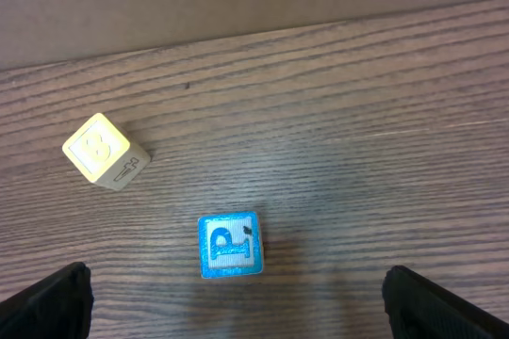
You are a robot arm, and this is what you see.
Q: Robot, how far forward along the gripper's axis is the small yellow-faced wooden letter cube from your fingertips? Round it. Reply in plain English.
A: Moving straight along its axis, the tool tip reaches the level of the small yellow-faced wooden letter cube after 0.08 m.
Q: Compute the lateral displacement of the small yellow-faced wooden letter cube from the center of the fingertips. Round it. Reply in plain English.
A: The lateral offset of the small yellow-faced wooden letter cube from the gripper fingertips is 0.07 m to the left.
